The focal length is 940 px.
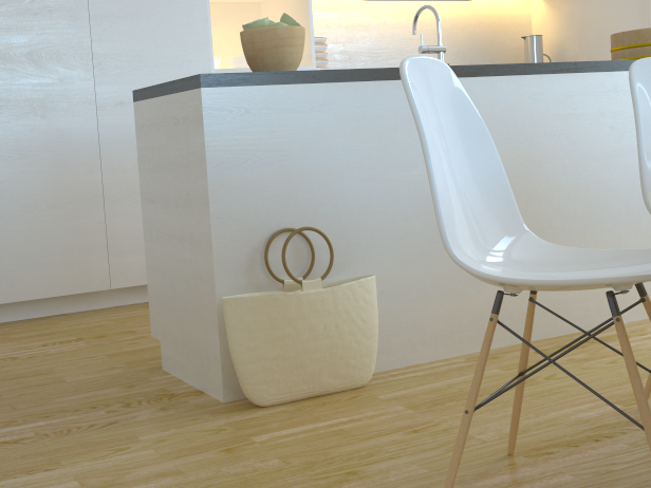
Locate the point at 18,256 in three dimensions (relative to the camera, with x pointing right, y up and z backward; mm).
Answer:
(-1384, -56, -4137)

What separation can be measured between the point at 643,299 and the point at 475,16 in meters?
4.48

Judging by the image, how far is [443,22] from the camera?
234 inches

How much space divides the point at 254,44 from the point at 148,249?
0.81 meters

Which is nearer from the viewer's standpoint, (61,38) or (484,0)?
(61,38)

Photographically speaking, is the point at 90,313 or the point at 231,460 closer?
the point at 231,460

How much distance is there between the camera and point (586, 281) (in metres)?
1.64

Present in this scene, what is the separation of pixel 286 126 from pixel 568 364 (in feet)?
3.72

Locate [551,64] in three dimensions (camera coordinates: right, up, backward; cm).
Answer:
(77, 62, -326)

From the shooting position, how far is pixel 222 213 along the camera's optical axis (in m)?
2.67

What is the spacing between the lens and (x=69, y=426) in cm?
256

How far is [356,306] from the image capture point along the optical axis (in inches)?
109

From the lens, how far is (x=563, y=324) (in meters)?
3.36

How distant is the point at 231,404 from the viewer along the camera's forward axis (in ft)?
8.86

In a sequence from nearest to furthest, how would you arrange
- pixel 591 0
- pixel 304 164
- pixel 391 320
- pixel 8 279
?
pixel 304 164 → pixel 391 320 → pixel 8 279 → pixel 591 0

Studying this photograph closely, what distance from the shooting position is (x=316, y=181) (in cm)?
282

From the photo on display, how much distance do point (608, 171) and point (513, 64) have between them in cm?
57

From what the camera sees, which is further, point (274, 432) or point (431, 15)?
point (431, 15)

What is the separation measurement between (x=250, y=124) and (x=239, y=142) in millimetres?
65

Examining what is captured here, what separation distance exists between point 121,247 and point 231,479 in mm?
2449

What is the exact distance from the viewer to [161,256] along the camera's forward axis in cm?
305

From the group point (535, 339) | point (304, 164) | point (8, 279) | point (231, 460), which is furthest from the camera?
point (8, 279)

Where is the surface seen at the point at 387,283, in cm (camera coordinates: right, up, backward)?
(19, -12, -298)
